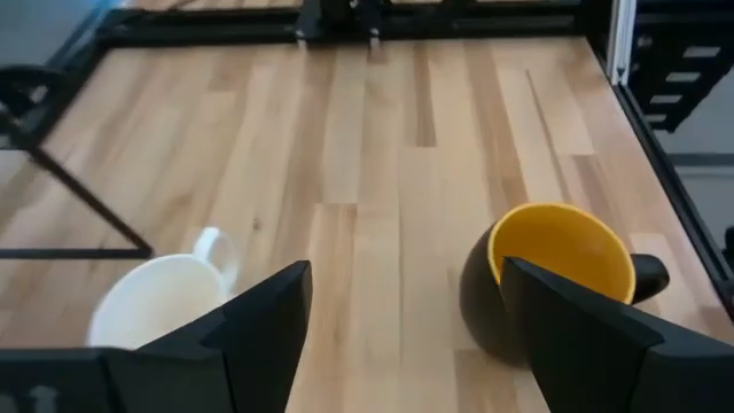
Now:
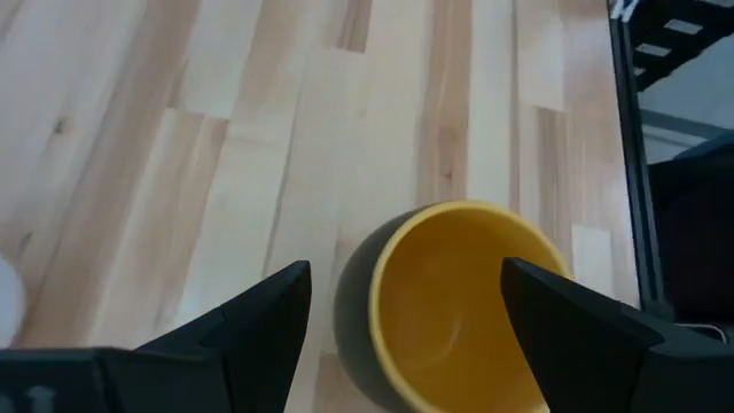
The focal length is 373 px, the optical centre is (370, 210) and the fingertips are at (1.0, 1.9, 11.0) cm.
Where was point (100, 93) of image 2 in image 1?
[275, 201]
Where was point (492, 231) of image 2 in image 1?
[561, 229]
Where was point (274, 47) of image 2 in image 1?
[375, 154]
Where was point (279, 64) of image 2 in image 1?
[381, 164]
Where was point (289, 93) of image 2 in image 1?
[391, 180]
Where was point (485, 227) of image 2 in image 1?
[555, 226]
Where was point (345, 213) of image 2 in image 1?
[447, 249]
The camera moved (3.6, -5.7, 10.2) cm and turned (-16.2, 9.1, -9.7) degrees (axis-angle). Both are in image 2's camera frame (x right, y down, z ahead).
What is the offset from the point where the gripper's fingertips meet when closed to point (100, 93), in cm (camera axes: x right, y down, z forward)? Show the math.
Match in image 1: (275, 201)
Lens distortion: small
With the camera's turn undone = (275, 201) rotated by (16.2, -9.1, 9.7) degrees = (214, 65)
Disparity in x = 214 - 100 = 114 px
Pixels from centre = 214 - 370 = -156 px
Depth = (focal length * move right - pixels from centre * move ahead) / disparity = (373 * 3.6 - (-156) * 10.2) / 114 = (1342.8 - (-1591.2)) / 114 = 2934 / 114 = 25.7 cm
Right of the camera ~ -18.9 cm
Down from the camera ~ -8.2 cm
From the fingertips = (right, down, depth) - fingertips = (-18.9, -8.2, 25.7) - (1.0, 1.9, 11.0) = (-19.9, -10.1, 14.7) cm
If I closed now, would that point be between the fingertips? no
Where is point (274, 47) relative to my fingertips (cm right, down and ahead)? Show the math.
Match in image 1: (375, 154)
Lens distortion: small
With the camera's turn undone = (375, 154) rotated by (16.2, -9.1, 9.7) degrees = (333, 34)
Disparity in x = 333 - 274 = 59 px
Pixels from centre = 333 - 370 = -37 px
Depth = (focal length * move right - pixels from centre * move ahead) / disparity = (373 * 3.6 - (-37) * 10.2) / 59 = (1342.8 - (-377.4)) / 59 = 1720.2 / 59 = 29.2 cm
Right of the camera ~ -7.6 cm
Down from the camera ~ -12.9 cm
From the fingertips = (right, down, depth) - fingertips = (-7.6, -12.9, 29.2) - (1.0, 1.9, 11.0) = (-8.6, -14.8, 18.2) cm
If I closed now, would that point be between the fingertips? no
